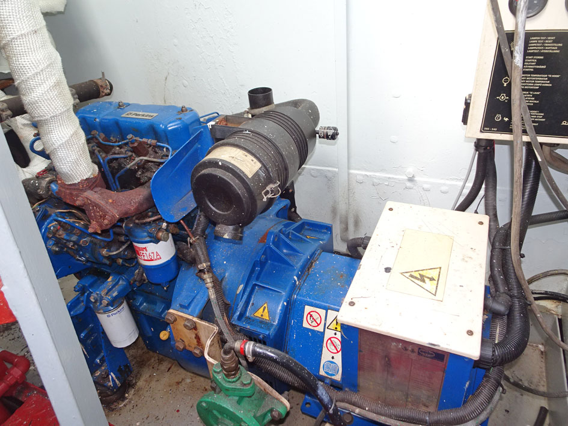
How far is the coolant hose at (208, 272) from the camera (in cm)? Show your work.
Edge pixels: (198, 211), (230, 342)
Physical span ≈ 29.0 cm
Span in pixels = √((230 - 198)² + (342 - 211)²) = 135 px
Focal length ≈ 390 px
Depth = focal length × physical span / span in pixels = 390 × 29.0 / 135 = 83.8 cm
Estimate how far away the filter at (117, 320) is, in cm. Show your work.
Edge pixels: (112, 309), (128, 346)
Physical span ≈ 13.0 cm
Span in pixels = √((128 - 112)² + (346 - 309)²) = 40 px
Depth = focal length × physical span / span in pixels = 390 × 13.0 / 40 = 126.8 cm
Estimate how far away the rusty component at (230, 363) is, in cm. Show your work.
Edge pixels: (224, 345), (234, 377)
Physical span ≈ 5.8 cm
Span in pixels = √((234 - 224)² + (377 - 345)²) = 34 px
Depth = focal length × physical span / span in pixels = 390 × 5.8 / 34 = 66.5 cm
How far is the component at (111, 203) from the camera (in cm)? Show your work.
Edge pixels: (56, 194), (150, 186)
Physical span ≈ 20.4 cm
Span in pixels = √((150 - 56)² + (194 - 186)²) = 94 px
Depth = focal length × physical span / span in pixels = 390 × 20.4 / 94 = 84.6 cm
